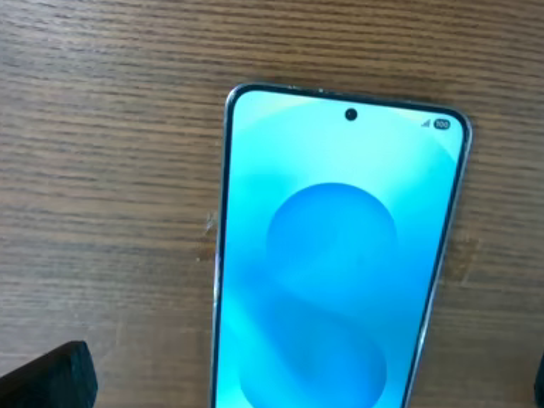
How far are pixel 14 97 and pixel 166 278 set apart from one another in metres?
0.071

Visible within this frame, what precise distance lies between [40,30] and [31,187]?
4.8 centimetres

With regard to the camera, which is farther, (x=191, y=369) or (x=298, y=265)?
(x=191, y=369)

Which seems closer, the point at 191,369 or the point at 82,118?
the point at 82,118

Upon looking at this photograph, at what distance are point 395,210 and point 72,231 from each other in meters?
0.104

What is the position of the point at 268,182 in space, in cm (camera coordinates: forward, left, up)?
(13.8, 0.1, 0.7)

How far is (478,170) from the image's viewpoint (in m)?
0.141

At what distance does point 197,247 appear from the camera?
0.155 m

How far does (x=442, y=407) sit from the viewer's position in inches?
6.74

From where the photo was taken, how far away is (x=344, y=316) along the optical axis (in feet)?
0.495

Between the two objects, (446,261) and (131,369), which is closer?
(446,261)

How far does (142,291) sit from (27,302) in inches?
1.56

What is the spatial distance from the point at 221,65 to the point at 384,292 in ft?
0.284

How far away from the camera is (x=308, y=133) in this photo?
0.132 m

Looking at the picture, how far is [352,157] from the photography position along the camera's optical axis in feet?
0.437

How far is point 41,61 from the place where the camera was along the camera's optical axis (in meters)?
0.139

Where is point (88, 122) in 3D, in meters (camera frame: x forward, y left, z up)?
(0.144, 0.054, 0.024)

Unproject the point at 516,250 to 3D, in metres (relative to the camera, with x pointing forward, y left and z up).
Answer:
(0.149, -0.084, -0.016)

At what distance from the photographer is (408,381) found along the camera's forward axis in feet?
0.521

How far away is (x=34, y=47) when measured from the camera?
13.8 cm

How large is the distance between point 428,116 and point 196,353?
11.4 cm
